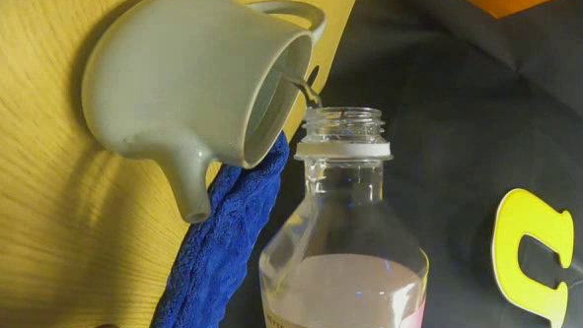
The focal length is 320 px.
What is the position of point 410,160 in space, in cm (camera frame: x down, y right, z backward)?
(-1.6, 22.7, -58.5)

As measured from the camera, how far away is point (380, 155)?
9.5cm

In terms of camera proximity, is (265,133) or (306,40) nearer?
(306,40)

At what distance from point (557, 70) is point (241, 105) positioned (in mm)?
775

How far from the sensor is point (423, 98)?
1.908 feet

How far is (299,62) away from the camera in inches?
5.84

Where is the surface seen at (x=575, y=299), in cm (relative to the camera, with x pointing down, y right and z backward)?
(31.8, 68.3, -46.6)

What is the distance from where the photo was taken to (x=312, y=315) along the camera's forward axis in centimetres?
7.6

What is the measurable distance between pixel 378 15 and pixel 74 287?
2.317 feet

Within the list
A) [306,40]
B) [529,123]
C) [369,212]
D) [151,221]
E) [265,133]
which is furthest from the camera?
[529,123]

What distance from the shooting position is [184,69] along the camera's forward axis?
0.10m

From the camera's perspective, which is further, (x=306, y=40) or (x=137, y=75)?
(x=306, y=40)

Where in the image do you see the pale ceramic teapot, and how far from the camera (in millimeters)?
(191, 95), 99 millimeters

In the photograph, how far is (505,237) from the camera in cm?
52.7

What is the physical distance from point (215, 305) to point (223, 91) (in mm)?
307

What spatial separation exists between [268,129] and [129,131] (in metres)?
0.07

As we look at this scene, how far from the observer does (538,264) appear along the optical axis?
0.52m

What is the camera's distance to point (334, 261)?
0.08 m
